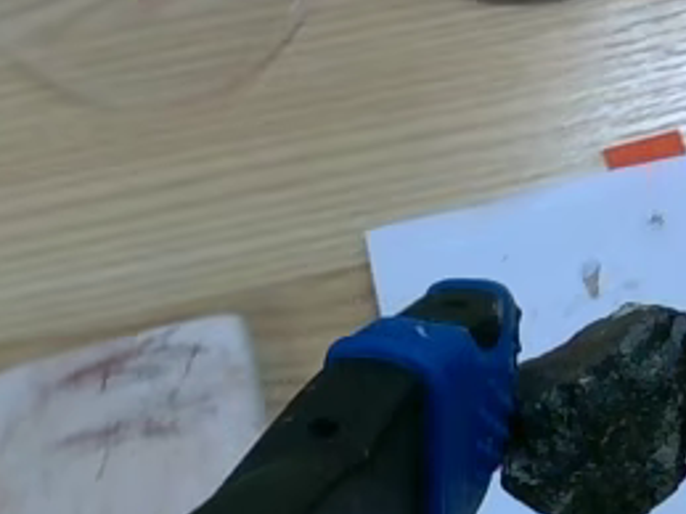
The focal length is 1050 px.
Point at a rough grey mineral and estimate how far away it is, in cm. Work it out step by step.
Location: (597, 451)
Opposite edges: (516, 421), (683, 427)
Size in the image = sqrt((683 - 516)**2 + (427 - 421)**2) = 167 px
Physical size ~ 2.3 cm
Depth = focal length * physical size / size in the image = 1050 * 2.3 / 167 = 14.5 cm
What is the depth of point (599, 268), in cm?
25.4
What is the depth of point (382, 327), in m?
0.125
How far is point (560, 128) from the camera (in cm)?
26.4
